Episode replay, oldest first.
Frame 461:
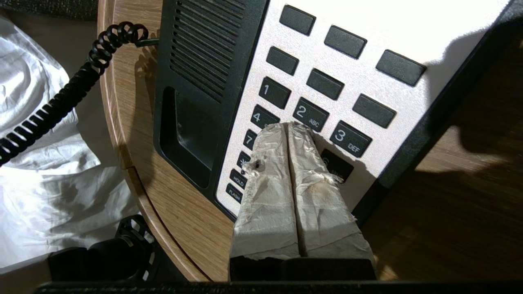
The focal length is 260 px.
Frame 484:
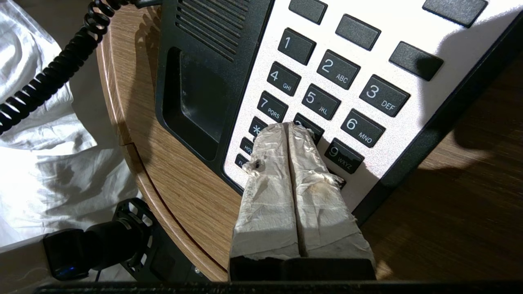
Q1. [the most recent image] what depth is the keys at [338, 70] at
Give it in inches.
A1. 3.9

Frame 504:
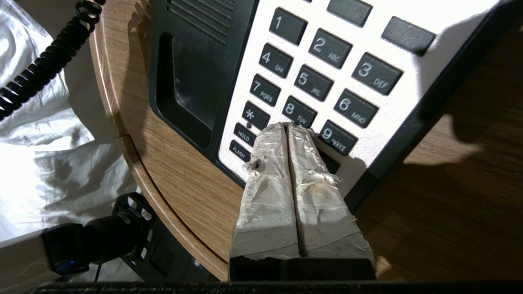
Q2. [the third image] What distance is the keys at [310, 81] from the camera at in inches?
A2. 4.2

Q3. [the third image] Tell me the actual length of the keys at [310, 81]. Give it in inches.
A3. 0.6

